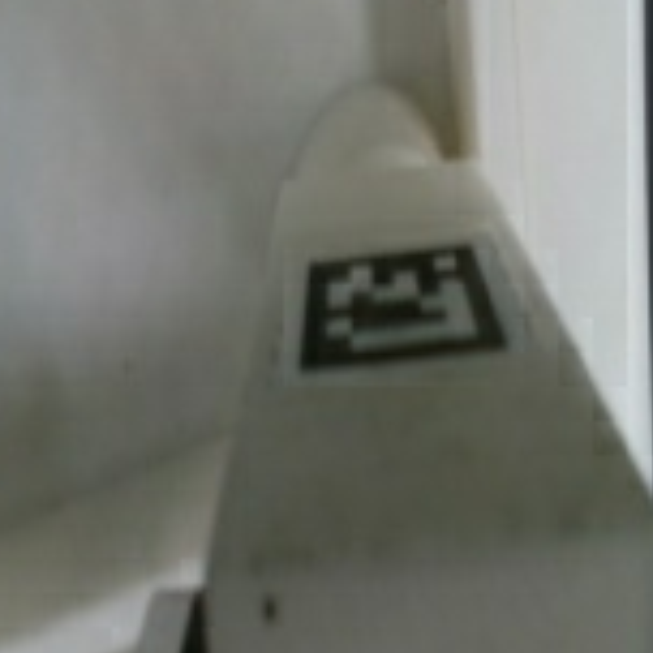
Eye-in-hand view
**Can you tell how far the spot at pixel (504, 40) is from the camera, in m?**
About 0.11 meters

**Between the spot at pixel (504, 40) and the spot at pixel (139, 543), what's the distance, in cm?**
About 9 centimeters

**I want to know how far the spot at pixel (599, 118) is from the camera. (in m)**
About 0.11 meters

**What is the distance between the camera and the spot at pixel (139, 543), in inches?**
About 5 inches

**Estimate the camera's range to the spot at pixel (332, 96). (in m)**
About 0.13 meters

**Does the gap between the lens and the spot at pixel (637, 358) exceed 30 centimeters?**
Nope

